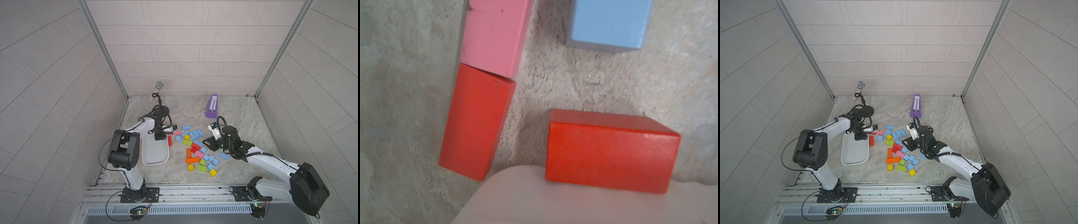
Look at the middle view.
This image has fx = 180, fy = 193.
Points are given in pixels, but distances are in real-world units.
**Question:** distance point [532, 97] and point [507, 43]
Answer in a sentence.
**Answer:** The estimated distance from point [507, 43] to point [532, 97] is 3.1 cm.

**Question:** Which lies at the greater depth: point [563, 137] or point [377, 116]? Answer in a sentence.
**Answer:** Comparing point [377, 116] and point [563, 137], the more distant object is point [377, 116].

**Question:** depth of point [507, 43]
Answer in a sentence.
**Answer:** The z-distance from the camera to point [507, 43] is 8.9 cm.

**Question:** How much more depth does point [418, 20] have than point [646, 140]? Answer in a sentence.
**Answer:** The offset in depth of point [418, 20] relative to point [646, 140] is 2.6 cm.

